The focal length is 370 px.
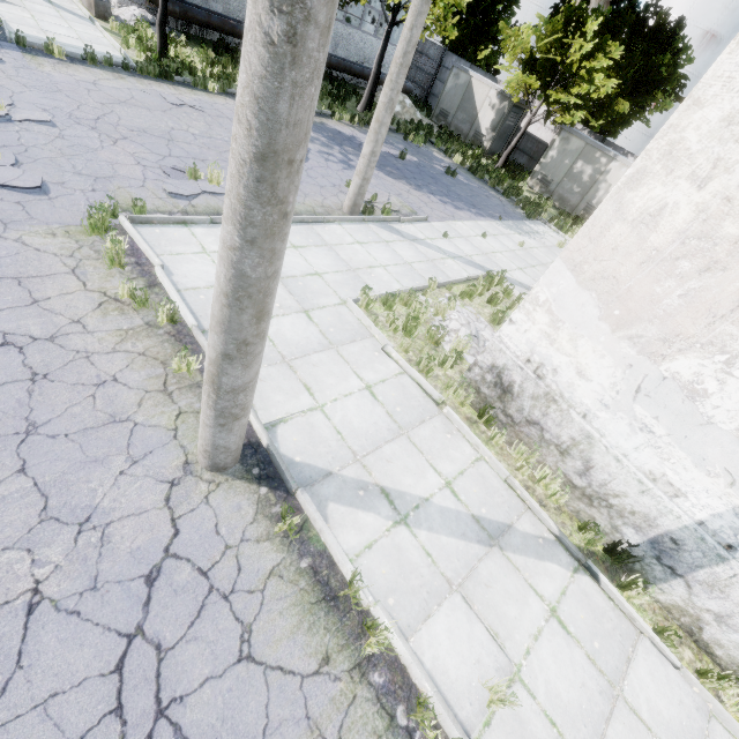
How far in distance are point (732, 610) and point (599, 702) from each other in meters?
2.25

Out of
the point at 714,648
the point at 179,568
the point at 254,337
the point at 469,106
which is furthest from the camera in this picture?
the point at 469,106

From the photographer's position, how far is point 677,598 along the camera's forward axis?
523cm

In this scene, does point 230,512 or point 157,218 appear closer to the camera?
point 230,512

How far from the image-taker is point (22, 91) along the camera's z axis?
8719mm

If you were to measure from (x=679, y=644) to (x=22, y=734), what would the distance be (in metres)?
7.33

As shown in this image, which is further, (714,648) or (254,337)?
(714,648)

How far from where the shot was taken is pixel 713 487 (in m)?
4.60

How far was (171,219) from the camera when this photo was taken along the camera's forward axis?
7.31 meters

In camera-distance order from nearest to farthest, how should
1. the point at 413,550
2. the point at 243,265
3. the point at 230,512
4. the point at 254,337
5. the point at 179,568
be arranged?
the point at 243,265
the point at 254,337
the point at 179,568
the point at 230,512
the point at 413,550

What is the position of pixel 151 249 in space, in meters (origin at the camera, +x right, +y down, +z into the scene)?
(-3.79, -2.08, 6.43)

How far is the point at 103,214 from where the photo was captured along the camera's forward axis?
6355 millimetres

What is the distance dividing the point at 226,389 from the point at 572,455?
521 centimetres

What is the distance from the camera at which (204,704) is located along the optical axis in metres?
3.10

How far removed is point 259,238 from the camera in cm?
238

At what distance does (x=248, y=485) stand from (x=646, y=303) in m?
5.38

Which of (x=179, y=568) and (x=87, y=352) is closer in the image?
(x=179, y=568)

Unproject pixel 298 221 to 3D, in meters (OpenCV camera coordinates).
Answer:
(-1.78, -3.72, 9.27)

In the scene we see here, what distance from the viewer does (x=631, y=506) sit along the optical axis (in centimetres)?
535

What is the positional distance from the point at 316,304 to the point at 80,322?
3754 millimetres

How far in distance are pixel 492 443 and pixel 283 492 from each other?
3742mm

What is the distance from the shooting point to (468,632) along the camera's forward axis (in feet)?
13.7

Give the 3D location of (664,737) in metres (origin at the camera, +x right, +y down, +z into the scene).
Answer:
(3.37, 4.20, 4.22)
